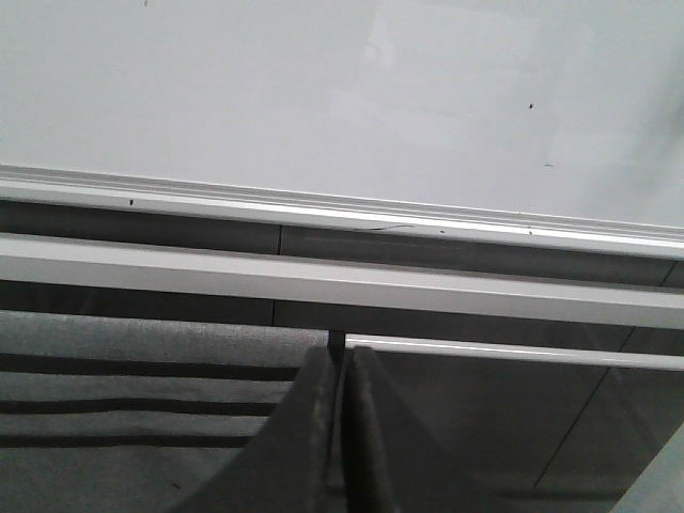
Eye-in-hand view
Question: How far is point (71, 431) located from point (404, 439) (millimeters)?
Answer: 423 millimeters

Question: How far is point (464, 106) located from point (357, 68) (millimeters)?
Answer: 58 millimeters

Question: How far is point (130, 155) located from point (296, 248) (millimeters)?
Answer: 108 millimeters

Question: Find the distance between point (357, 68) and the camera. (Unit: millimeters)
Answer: 259 millimeters

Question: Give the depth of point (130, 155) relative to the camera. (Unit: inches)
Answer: 11.4 inches

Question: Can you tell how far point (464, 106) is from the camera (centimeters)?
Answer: 26.8 centimeters

